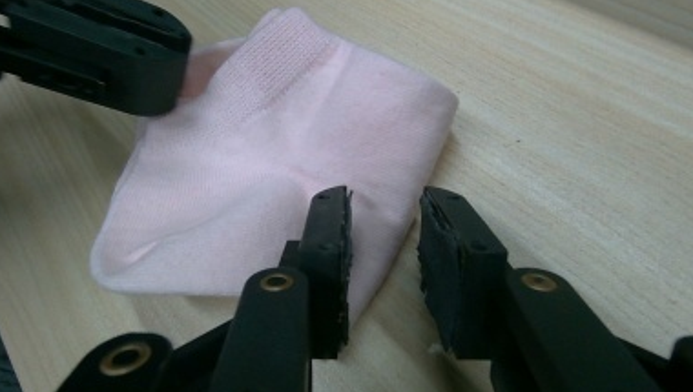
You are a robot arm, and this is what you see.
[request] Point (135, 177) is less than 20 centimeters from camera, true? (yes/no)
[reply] yes
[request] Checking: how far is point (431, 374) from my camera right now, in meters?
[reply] The depth is 0.10 meters.
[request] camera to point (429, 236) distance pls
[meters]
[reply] Estimated at 0.09 meters.
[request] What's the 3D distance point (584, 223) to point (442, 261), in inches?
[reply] Just about 2 inches.
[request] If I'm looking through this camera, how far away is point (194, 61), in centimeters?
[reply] The depth is 13 centimeters.
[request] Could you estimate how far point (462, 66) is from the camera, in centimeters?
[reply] Approximately 13 centimeters.
